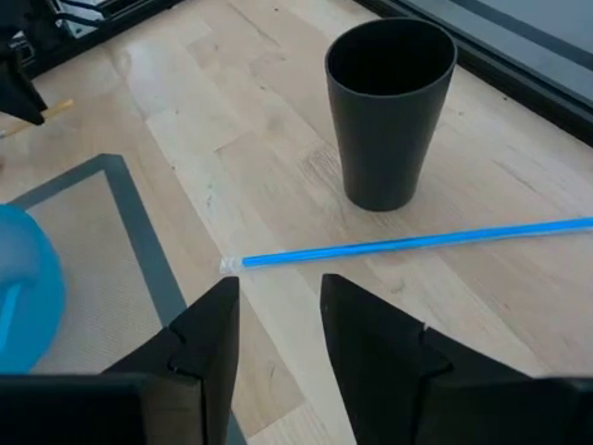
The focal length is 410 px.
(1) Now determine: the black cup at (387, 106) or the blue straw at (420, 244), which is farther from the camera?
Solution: The blue straw is the farther one.
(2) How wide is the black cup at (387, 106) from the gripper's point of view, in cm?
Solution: 7.4 centimeters or so.
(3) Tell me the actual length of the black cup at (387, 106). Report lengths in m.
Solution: 0.136 meters or so.
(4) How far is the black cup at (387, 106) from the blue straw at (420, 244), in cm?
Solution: The distance is about 12.6 centimeters.
